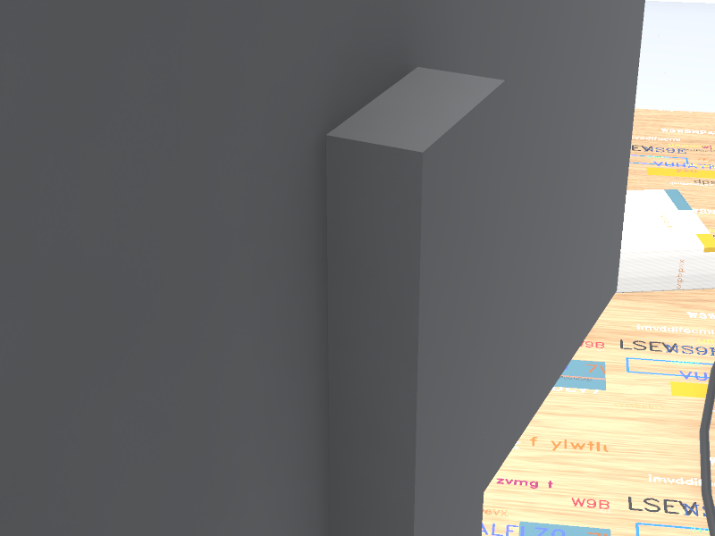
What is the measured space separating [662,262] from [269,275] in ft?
1.844

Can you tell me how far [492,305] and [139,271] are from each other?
5.86 inches

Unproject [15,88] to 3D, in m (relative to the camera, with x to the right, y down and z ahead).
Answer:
(-0.055, -0.029, 0.221)

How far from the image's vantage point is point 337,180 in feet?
1.085

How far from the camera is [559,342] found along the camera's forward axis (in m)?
0.582

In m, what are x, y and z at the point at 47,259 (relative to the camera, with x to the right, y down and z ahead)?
(-0.054, -0.001, 0.238)

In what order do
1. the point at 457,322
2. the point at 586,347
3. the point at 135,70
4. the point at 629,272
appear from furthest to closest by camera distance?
the point at 629,272 → the point at 586,347 → the point at 457,322 → the point at 135,70

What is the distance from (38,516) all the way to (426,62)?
0.182 m

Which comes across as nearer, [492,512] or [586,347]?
[492,512]

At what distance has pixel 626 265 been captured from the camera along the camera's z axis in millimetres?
839

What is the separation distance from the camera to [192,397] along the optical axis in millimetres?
296

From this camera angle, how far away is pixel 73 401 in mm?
254

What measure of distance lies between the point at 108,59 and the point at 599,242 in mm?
399

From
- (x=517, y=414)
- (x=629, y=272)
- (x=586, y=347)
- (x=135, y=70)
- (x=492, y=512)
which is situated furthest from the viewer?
(x=629, y=272)

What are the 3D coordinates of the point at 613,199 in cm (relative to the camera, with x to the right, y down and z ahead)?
(11.5, -3.1, 62.0)

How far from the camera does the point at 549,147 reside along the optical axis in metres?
0.508

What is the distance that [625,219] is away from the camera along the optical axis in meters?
0.873

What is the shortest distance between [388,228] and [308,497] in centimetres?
8.1

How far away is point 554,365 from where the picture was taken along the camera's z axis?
58.2 cm

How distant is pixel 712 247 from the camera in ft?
2.752

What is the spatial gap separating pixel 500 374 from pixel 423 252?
187 mm

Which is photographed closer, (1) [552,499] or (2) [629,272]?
(1) [552,499]
